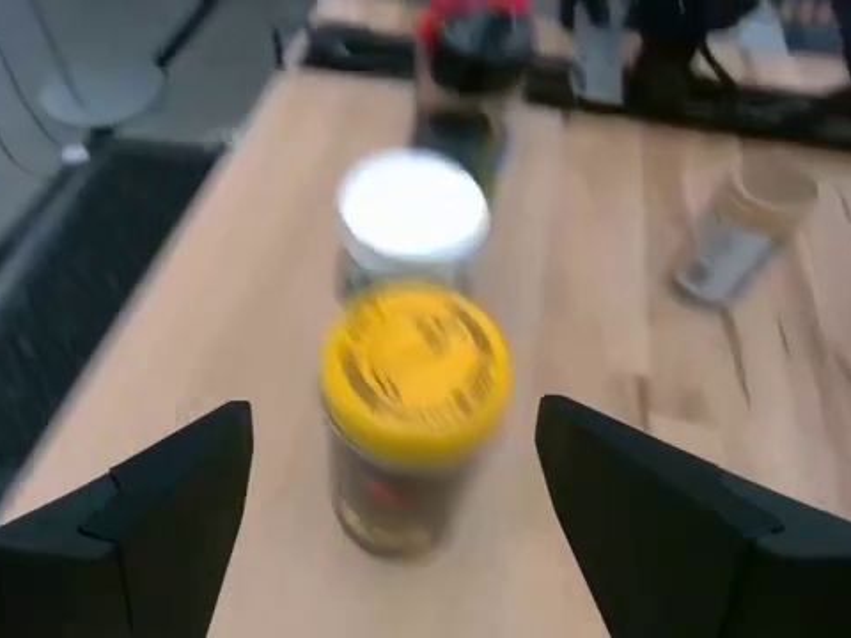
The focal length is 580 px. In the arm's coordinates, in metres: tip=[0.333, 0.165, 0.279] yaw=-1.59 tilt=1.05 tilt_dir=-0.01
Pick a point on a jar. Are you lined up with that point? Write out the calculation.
Jar: at (413, 353)
Spot straight below the gripper: (384, 611)
Error right in the picture ~ 0.005 m
Error up in the picture ~ 0.035 m
Picture right, in the arm's axes = (cos(yaw), sin(yaw)) = (cos(-1.59), sin(-1.59)) = (-0.019, -1.000)
Picture up, in the arm's axes = (-sin(yaw), cos(yaw)) = (1.000, -0.019)
Move = error right * picture right + error up * picture up = 0.005 * (-0.019, -1.000) + 0.035 * (1.000, -0.019) = (0.035, -0.006) m
Goal = tip + move = (0.333, 0.165) + (0.035, -0.006) = (0.368, 0.159) m
Length of the move = sqrt(0.035**2 + (-0.006)**2) = 0.036 m
Lined up (within 0.02 m)? 0.036 >= 0.02, so no
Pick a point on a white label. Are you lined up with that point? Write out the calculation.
White label: at (733, 248)
Spot straight below the gripper: (384, 611)
Error right in the picture ~ 0.266 m
Error up in the picture ~ 0.255 m
Picture right, in the arm's axes = (cos(yaw), sin(yaw)) = (cos(-1.59), sin(-1.59)) = (-0.019, -1.000)
Picture up, in the arm's axes = (-sin(yaw), cos(yaw)) = (1.000, -0.019)
Move = error right * picture right + error up * picture up = 0.266 * (-0.019, -1.000) + 0.255 * (1.000, -0.019) = (0.250, -0.271) m
Goal = tip + move = (0.333, 0.165) + (0.250, -0.271) = (0.583, -0.106) m
Length of the move = sqrt(0.250**2 + (-0.271)**2) = 0.369 m
Lined up (within 0.02 m)? 0.369 >= 0.02, so no
